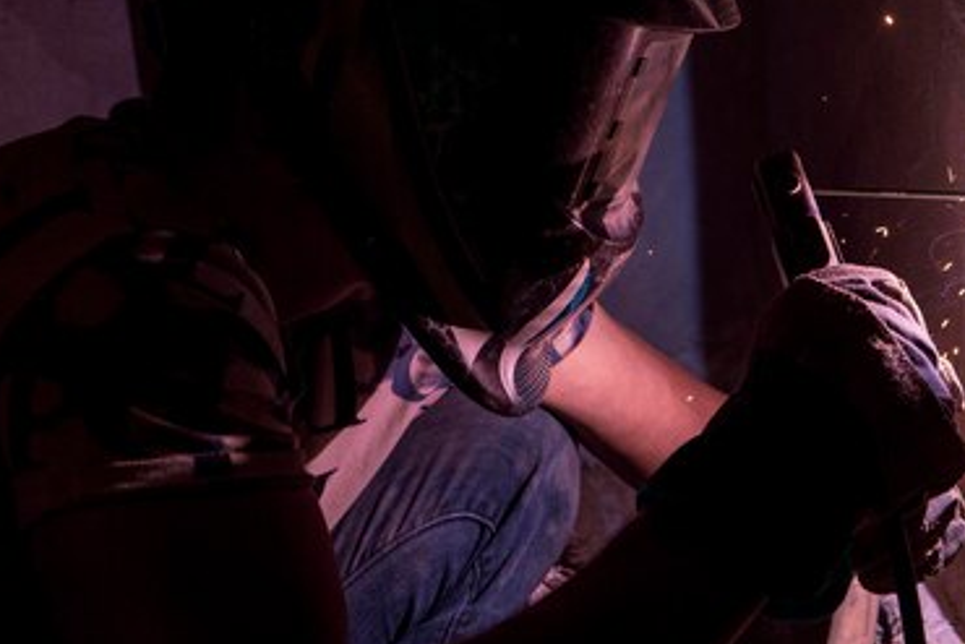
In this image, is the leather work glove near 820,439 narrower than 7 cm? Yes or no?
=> no
